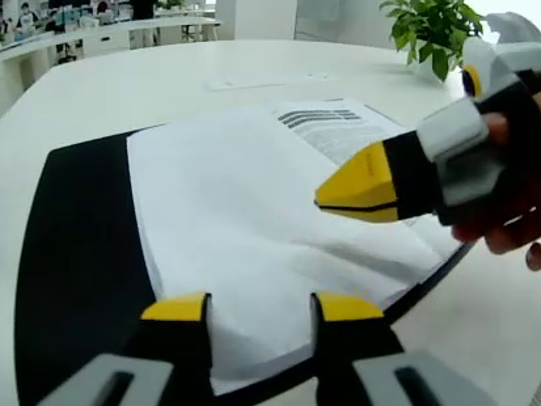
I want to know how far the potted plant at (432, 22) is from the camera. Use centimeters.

58.4 cm.

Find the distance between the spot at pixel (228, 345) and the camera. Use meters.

0.135 m.

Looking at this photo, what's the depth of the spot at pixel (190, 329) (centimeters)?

8.5 cm.

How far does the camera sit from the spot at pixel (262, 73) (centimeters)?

54.3 cm.

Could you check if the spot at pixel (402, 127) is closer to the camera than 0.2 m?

No.

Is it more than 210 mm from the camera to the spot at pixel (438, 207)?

No.

